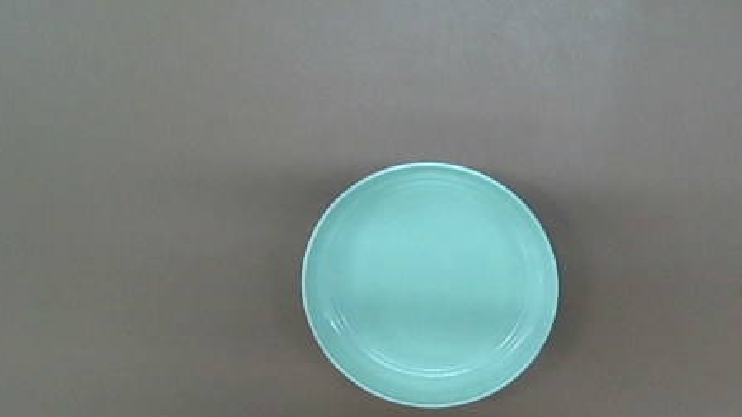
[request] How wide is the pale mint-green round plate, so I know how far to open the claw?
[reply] 196 millimetres
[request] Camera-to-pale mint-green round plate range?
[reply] 509 millimetres
